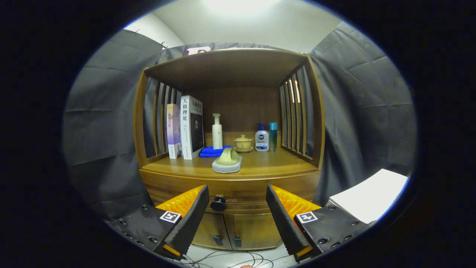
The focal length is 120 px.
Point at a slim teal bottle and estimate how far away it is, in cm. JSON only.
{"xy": [273, 125], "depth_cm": 49.8}
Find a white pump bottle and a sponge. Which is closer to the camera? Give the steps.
White pump bottle: pixel (217, 137), depth: about 51.6 cm
Sponge: pixel (220, 168), depth: about 28.5 cm
Depths: 28.5 < 51.6
Closer to the camera: sponge
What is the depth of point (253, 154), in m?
0.481
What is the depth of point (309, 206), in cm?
8.1
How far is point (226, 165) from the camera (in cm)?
29.0
